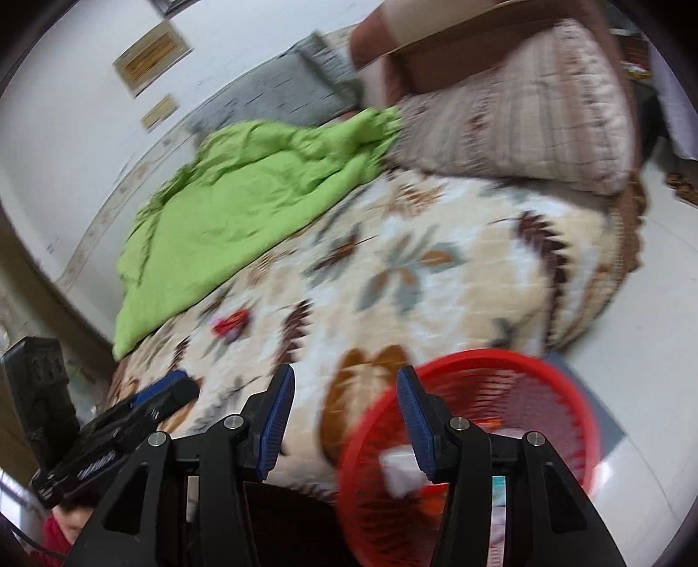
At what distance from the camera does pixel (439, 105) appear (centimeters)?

It's about 49.1 centimeters away.

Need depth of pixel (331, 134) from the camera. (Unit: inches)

Around 23.6 inches.

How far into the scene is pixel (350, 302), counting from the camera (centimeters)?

Close to 34.7 centimeters.

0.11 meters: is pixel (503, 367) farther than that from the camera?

Yep.

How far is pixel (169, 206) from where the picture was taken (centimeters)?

Depth: 75.8 centimeters.

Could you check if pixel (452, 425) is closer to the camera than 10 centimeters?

Yep.

